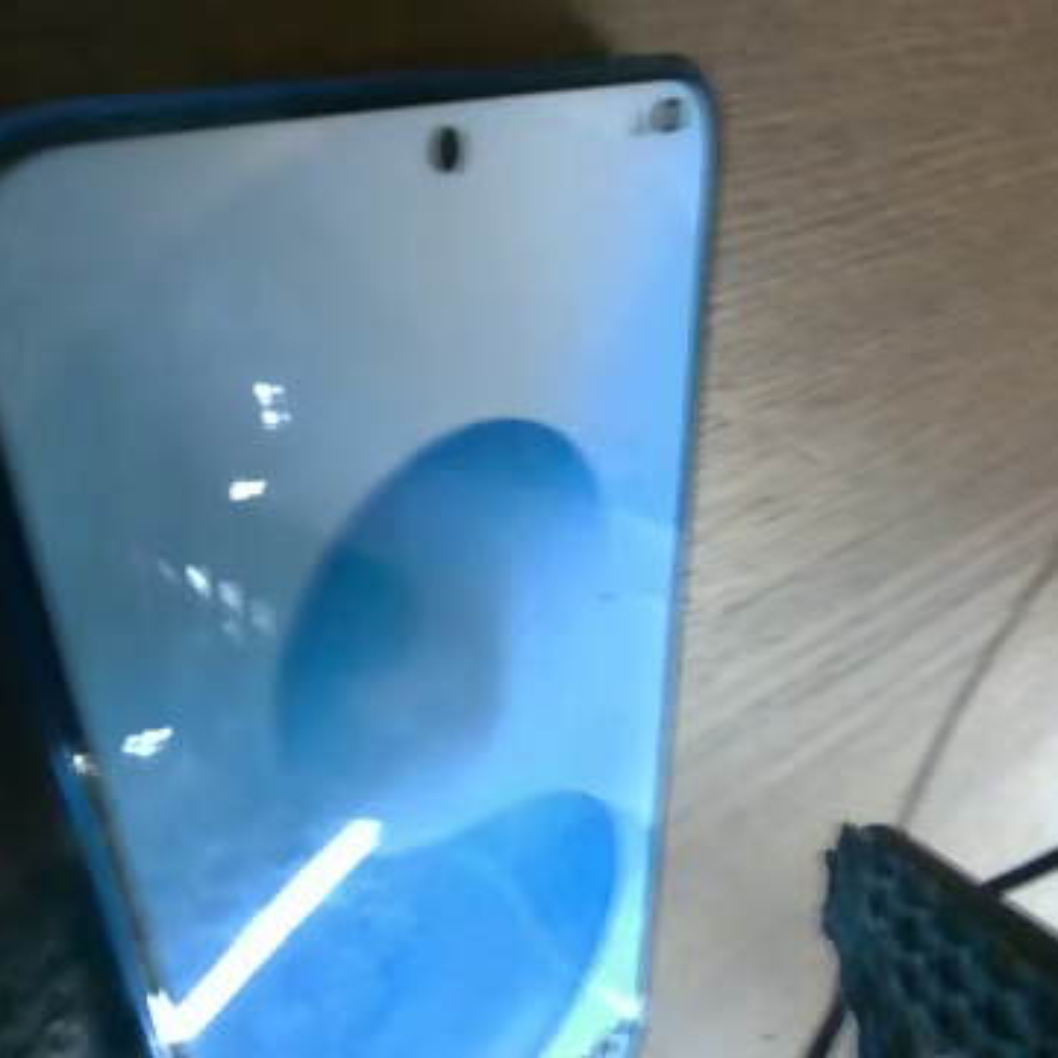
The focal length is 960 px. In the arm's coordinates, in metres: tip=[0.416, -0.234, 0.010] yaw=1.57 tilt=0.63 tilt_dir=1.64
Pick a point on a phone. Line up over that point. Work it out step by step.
Phone: pixel (307, 310)
Spot straight below the gripper: (452, 816)
Offset right in the image ≈ -0.013 m
Offset up in the image ≈ 0.056 m
Image right, in the arm's axes = (cos(yaw), sin(yaw)) = (cos(1.57), sin(1.57)) = (0.001, 1.000)
Image up, in the arm's axes = (-sin(yaw), cos(yaw)) = (-1.000, 0.001)
Move = offset right × image right + offset up × image up = -0.013 × (0.001, 1.000) + 0.056 × (-1.000, 0.001) = (-0.056, -0.013) m
New position = tip + move = (0.416, -0.234) + (-0.056, -0.013) = (0.360, -0.247) m
Distance to move = √((-0.056)² + (-0.013)²) = 0.057 m
Lined up to begin with (within 0.02 m)? 0.057 ≥ 0.02, so no
